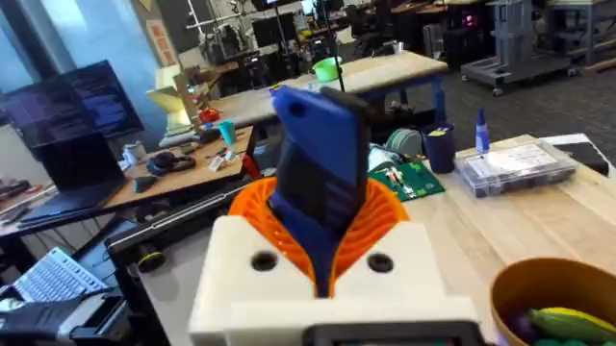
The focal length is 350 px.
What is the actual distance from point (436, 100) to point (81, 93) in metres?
1.965

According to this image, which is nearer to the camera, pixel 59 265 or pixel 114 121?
pixel 59 265

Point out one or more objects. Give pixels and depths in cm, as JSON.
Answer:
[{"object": "bucket", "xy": [549, 293], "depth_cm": 41.5}]

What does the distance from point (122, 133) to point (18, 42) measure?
1589 mm

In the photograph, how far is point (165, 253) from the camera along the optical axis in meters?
0.276

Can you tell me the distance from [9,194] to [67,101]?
0.735 meters

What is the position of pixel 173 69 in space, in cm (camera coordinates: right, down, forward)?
(-92.7, -66.1, 235.6)

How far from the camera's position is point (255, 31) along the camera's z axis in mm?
5061

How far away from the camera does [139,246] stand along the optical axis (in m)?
0.262

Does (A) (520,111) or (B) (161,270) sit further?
(A) (520,111)

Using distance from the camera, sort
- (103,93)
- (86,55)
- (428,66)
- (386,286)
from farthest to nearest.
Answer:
1. (86,55)
2. (428,66)
3. (103,93)
4. (386,286)

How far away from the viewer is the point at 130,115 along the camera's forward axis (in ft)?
5.637

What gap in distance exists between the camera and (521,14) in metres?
3.464

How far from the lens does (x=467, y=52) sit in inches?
177.48

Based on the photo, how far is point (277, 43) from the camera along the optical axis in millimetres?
5113

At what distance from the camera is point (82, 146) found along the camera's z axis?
1621 mm

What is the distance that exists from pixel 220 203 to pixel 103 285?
1.892ft

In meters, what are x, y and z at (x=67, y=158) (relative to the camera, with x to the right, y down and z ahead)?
(-1.138, -0.047, 1.638)
